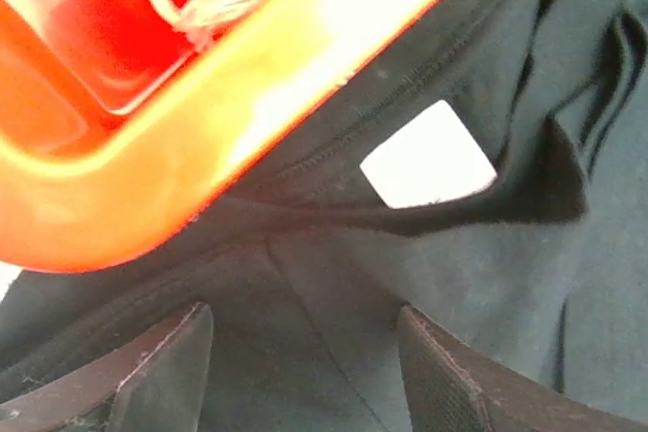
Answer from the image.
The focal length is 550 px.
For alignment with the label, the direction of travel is right.
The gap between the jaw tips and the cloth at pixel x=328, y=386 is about 1 inch.
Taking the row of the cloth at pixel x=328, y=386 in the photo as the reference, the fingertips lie above it.
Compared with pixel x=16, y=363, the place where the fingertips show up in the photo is higher.
